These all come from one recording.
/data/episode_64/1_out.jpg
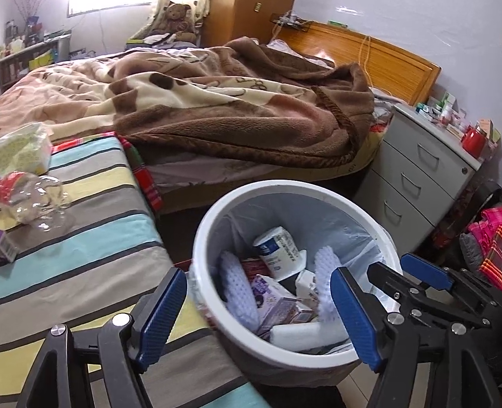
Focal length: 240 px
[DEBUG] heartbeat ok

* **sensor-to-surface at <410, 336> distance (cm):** 5.8
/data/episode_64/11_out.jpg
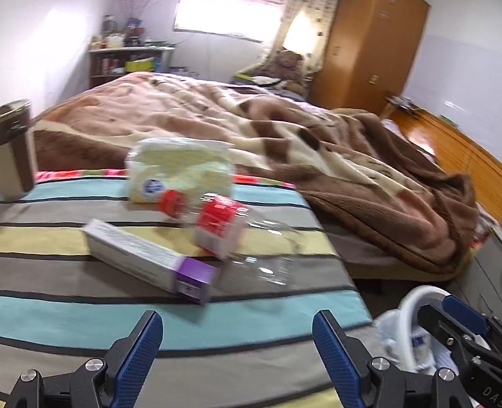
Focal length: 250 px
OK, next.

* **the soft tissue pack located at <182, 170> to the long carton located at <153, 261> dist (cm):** 15.2
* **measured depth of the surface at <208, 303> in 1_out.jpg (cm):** 18.4
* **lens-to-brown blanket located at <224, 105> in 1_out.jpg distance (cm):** 64.4
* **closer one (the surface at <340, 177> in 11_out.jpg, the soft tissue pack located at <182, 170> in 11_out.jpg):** soft tissue pack located at <182, 170> in 11_out.jpg
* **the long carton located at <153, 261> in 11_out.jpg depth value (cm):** 18.8
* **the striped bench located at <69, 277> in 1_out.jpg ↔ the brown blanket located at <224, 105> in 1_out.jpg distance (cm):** 59.4
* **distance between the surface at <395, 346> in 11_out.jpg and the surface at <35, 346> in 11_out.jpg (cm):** 36.3
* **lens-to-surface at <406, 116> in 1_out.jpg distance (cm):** 69.1
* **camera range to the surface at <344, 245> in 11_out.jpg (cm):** 52.6
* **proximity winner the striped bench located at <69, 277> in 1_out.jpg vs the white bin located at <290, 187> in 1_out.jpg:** striped bench
